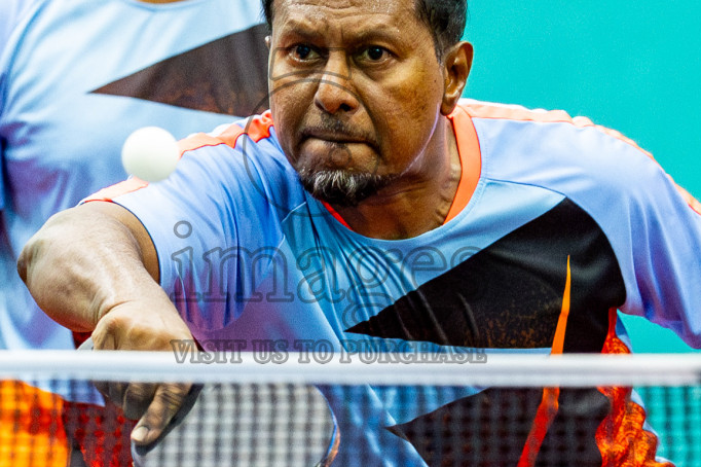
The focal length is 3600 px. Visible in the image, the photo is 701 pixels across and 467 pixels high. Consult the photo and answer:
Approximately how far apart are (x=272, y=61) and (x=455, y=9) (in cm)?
31

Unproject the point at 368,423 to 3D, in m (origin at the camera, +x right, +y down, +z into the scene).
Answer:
(0.02, 0.22, 4.24)

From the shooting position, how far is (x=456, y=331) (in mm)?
4740

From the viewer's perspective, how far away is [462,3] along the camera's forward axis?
5038mm

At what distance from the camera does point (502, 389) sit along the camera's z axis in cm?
395

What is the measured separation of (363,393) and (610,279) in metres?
0.75

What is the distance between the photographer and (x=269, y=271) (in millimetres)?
4793

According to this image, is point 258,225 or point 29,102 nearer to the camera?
point 258,225

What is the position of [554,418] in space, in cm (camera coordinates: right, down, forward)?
(23, 20, 398)

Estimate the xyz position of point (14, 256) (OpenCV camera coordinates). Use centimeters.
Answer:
(-58, 4, 627)

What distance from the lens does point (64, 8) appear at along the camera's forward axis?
6244 mm

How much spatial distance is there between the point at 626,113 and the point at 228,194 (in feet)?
20.5

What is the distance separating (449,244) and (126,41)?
151 cm

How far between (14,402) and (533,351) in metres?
0.69

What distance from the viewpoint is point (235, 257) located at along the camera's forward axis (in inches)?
188

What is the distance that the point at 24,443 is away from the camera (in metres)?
4.91

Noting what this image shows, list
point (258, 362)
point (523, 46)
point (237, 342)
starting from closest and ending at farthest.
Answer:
point (258, 362)
point (237, 342)
point (523, 46)

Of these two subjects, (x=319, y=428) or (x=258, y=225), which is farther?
(x=258, y=225)

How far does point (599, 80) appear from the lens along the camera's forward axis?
10876 millimetres

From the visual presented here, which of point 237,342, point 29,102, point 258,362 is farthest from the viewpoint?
point 29,102

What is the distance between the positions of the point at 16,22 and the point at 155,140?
1669 mm

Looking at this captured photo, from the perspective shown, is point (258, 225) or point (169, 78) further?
point (169, 78)

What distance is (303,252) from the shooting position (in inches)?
189
